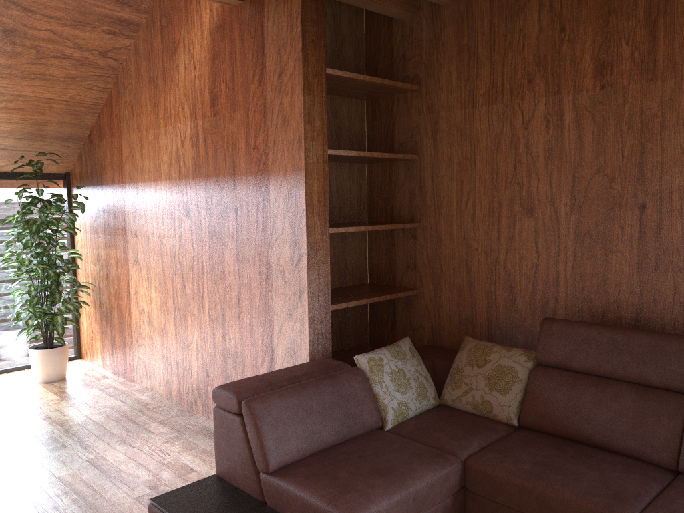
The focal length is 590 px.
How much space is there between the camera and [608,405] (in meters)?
2.33

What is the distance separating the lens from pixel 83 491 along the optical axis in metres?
2.68

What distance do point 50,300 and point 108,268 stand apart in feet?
1.47

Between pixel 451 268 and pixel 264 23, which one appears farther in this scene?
pixel 451 268

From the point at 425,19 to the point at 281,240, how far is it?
145 cm

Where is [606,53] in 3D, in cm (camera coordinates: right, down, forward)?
(109, -89, 255)

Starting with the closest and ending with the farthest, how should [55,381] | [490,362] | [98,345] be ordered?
[490,362]
[55,381]
[98,345]

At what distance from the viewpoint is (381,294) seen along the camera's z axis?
320cm

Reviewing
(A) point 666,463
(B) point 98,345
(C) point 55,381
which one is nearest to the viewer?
(A) point 666,463

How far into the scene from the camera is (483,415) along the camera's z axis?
265cm

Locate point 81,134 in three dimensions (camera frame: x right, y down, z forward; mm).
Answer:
(-2043, -948, 4482)

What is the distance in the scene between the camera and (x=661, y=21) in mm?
2382

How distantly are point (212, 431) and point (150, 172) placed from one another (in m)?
1.69

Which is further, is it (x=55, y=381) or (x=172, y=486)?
(x=55, y=381)

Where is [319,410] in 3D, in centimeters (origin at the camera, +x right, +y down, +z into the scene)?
(-13, 60, 237)

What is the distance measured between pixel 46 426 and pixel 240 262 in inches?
61.8

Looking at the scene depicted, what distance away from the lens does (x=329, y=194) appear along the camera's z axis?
3.42 m

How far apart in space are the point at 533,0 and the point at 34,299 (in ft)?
12.5

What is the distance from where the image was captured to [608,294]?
2.62 metres

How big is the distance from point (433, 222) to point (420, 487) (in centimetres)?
158

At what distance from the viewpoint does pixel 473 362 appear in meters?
2.77

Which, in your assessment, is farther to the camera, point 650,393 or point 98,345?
point 98,345

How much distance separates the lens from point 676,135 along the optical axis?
2376mm
